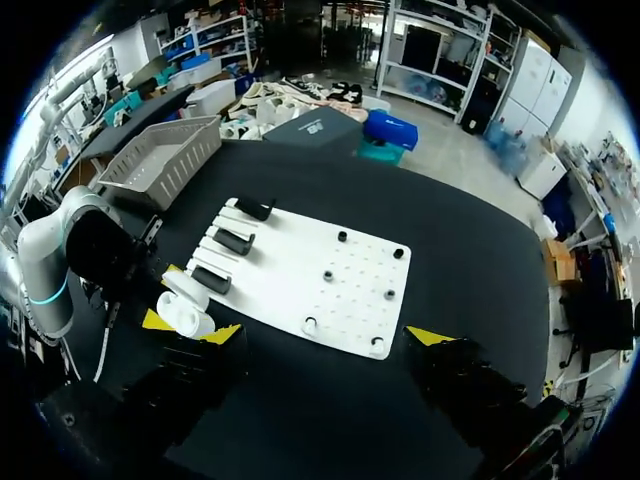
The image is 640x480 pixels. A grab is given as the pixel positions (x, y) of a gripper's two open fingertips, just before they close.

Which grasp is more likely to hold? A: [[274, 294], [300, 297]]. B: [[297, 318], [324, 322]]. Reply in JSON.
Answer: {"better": "B", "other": "misses"}

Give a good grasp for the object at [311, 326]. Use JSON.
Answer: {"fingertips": [[292, 322], [328, 323]]}

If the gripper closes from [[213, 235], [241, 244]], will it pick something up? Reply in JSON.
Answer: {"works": false, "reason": "finger_hits_object"}

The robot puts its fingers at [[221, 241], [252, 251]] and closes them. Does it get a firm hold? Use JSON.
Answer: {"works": false, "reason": "too_narrow"}

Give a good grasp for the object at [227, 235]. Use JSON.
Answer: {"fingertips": [[230, 260], [244, 234]]}

